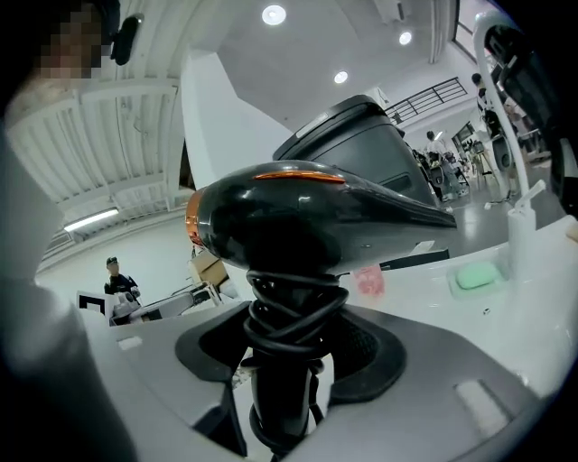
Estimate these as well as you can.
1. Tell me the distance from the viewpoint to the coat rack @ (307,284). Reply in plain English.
I don't see a coat rack.
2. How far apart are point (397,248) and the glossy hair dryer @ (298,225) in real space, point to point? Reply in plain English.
My estimate is 64 millimeters.
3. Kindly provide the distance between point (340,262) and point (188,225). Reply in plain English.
94 millimeters
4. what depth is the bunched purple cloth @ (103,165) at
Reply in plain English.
This image doesn't seem to have a bunched purple cloth in it.
